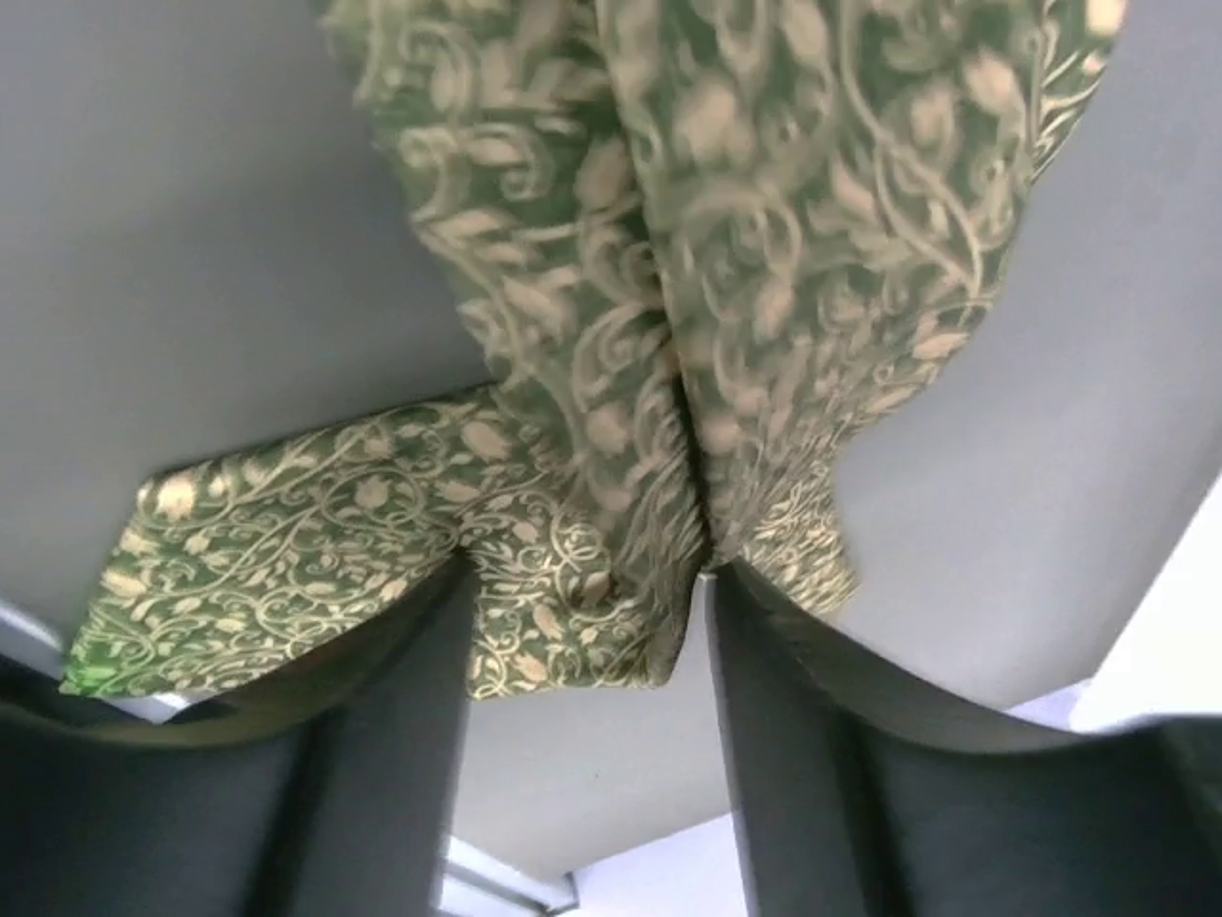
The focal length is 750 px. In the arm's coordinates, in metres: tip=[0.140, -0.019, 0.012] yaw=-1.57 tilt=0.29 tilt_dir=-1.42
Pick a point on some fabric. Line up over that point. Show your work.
Fabric: at (718, 224)
Going straight down, the gripper lands at: (592, 566)
Offset right in the picture ≈ 0.012 m
Offset up in the picture ≈ 0.080 m
Picture right, in the arm's axes = (cos(yaw), sin(yaw)) = (cos(-1.57), sin(-1.57)) = (0.001, -1.000)
Picture up, in the arm's axes = (-sin(yaw), cos(yaw)) = (1.000, 0.001)
Move = offset right × picture right + offset up × picture up = 0.012 × (0.001, -1.000) + 0.080 × (1.000, 0.001) = (0.080, -0.012) m
Target = tip + move = (0.140, -0.019) + (0.080, -0.012) = (0.220, -0.031) m
Length of the move = √(0.080² + (-0.012)²) = 0.081 m
Lined up already (within 0.02 m)? 0.081 ≥ 0.02, so no
